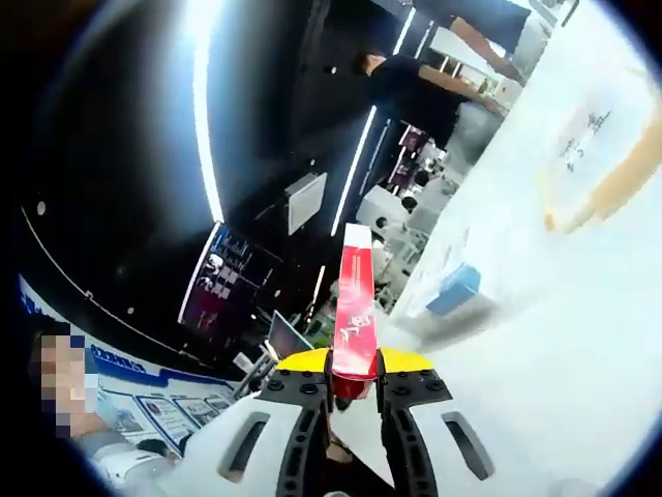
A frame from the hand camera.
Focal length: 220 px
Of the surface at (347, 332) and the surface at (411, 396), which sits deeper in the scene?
the surface at (347, 332)

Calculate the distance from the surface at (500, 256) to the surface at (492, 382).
147 millimeters

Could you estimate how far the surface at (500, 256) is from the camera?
203 millimeters

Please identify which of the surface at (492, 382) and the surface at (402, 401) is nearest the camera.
the surface at (402, 401)

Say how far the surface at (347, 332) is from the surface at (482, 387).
106 millimeters

